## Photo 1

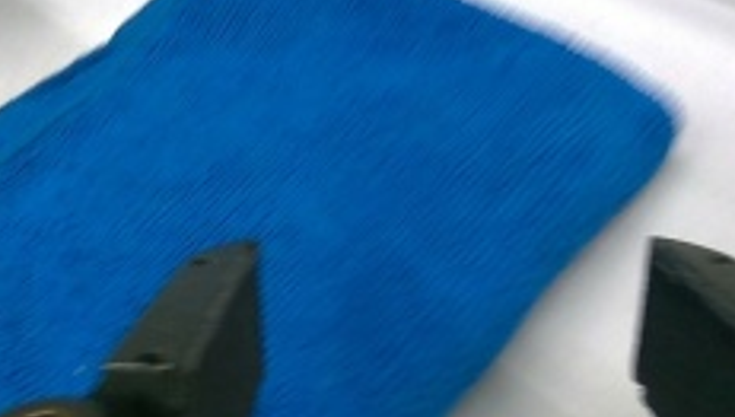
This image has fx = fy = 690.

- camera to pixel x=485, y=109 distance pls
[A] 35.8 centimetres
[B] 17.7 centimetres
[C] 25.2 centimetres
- B
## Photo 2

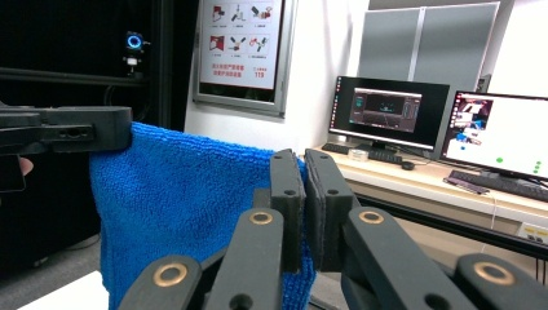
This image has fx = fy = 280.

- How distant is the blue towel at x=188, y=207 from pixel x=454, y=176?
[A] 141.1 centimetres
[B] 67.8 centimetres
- A
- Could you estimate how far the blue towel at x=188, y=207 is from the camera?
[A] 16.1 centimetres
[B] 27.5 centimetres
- A
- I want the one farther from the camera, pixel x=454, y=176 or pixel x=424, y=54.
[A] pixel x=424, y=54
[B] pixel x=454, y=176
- A
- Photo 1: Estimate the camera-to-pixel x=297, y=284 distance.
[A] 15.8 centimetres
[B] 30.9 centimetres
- A
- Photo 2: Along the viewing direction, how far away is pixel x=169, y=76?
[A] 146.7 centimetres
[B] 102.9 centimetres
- A
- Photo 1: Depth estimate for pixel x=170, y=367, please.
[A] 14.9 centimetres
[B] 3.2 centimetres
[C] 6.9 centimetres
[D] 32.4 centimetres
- C
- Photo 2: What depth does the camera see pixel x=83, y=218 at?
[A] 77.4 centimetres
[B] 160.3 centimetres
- B
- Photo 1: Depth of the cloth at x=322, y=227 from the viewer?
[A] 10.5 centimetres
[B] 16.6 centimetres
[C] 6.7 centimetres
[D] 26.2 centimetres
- B
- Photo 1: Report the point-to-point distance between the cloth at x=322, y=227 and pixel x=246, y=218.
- 2.1 centimetres
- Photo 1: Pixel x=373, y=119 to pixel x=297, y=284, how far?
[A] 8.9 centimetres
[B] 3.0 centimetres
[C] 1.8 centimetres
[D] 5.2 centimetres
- D
